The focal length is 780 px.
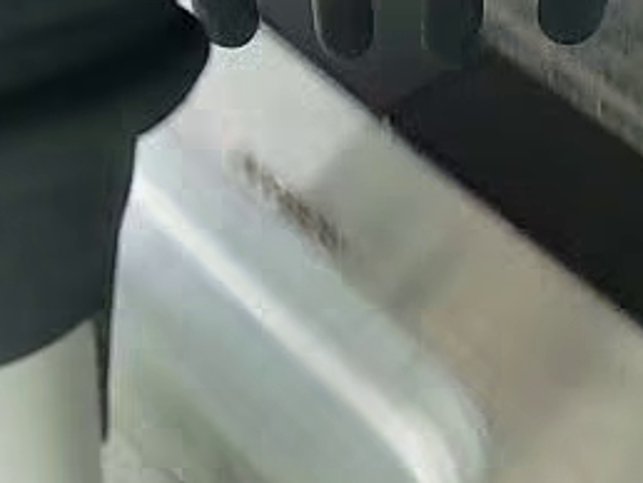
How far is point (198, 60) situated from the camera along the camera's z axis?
7.1 cm

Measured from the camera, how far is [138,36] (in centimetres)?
6.2

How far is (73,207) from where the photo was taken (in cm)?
6.5

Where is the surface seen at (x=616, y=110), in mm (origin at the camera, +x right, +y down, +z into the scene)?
(241, -105, 615)

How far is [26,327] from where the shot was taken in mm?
67

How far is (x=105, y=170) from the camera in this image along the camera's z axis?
0.07 meters

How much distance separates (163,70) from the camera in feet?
0.22

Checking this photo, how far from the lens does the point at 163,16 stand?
0.07 m

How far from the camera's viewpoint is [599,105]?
2.036 feet

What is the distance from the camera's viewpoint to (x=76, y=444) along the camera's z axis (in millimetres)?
78
